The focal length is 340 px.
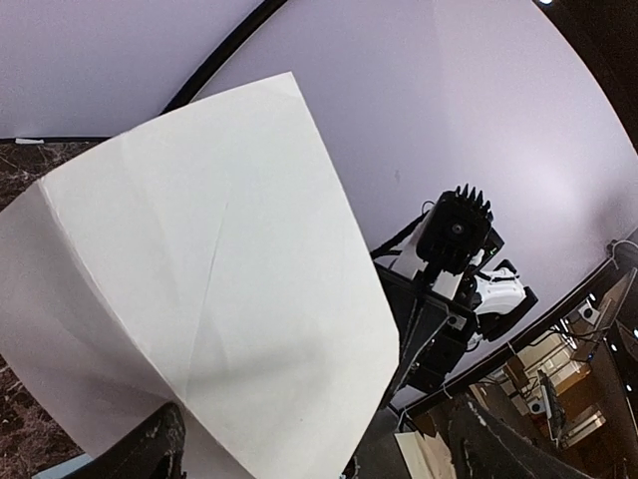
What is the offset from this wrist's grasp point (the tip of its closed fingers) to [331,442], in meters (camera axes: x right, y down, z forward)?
(0.007, 0.033, 0.039)

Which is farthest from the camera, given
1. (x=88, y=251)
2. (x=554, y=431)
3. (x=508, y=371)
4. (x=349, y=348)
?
(x=508, y=371)

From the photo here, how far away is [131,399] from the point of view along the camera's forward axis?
0.280 ft

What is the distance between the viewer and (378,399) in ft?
0.513

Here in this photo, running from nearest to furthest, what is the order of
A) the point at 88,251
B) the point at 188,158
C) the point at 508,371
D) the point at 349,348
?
the point at 88,251 → the point at 188,158 → the point at 349,348 → the point at 508,371

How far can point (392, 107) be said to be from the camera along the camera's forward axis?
2.272ft

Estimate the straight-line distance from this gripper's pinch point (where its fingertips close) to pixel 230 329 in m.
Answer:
0.039

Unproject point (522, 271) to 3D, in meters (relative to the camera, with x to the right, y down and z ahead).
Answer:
(0.495, 0.072, 0.693)

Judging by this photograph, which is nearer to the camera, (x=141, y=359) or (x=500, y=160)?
(x=141, y=359)

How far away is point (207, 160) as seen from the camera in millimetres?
97

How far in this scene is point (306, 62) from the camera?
0.714m

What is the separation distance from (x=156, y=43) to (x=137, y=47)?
1.81 inches

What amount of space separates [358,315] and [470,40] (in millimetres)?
751

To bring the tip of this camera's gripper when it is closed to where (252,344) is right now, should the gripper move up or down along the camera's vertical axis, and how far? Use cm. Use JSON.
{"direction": "up", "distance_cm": 2.1}

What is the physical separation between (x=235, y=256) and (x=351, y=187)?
0.670 meters

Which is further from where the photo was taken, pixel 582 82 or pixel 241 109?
pixel 582 82

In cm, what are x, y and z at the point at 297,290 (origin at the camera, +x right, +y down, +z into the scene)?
(-0.5, 1.7, 11.8)

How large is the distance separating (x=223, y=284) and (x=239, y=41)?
812 mm

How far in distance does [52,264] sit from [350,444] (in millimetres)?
144

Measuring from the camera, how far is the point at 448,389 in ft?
2.570

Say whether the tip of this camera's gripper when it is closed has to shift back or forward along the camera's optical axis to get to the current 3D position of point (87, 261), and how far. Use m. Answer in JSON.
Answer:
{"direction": "back", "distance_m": 0.023}

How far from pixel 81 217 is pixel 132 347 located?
3.5 cm

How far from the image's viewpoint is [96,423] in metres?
0.093

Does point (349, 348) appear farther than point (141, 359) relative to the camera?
Yes

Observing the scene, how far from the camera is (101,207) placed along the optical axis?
0.239 feet

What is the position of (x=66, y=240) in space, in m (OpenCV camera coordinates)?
(-0.058, 0.000, 0.067)

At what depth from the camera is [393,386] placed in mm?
167
